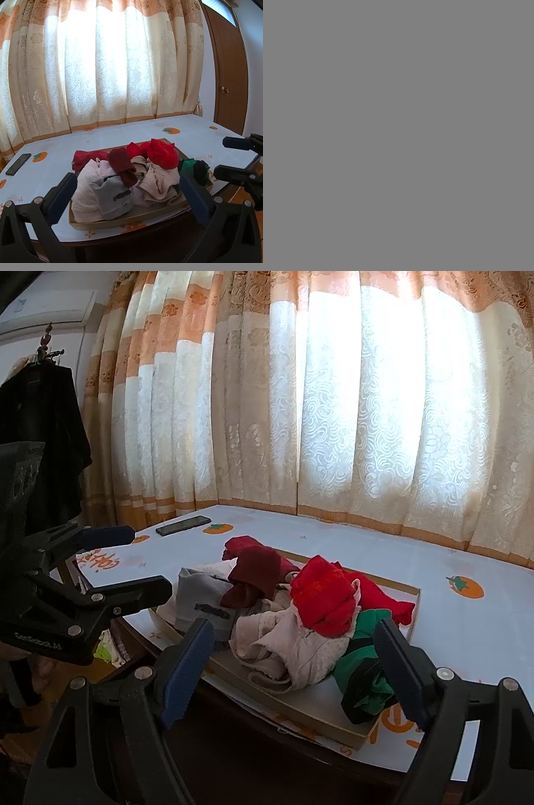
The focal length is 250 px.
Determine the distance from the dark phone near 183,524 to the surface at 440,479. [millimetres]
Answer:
~725 millimetres
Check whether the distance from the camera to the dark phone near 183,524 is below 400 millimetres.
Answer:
no
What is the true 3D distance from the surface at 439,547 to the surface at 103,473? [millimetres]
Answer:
~1811 millimetres
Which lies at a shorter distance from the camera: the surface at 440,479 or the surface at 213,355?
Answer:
the surface at 440,479
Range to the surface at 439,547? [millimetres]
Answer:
~535 millimetres
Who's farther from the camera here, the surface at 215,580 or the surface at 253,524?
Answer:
the surface at 253,524
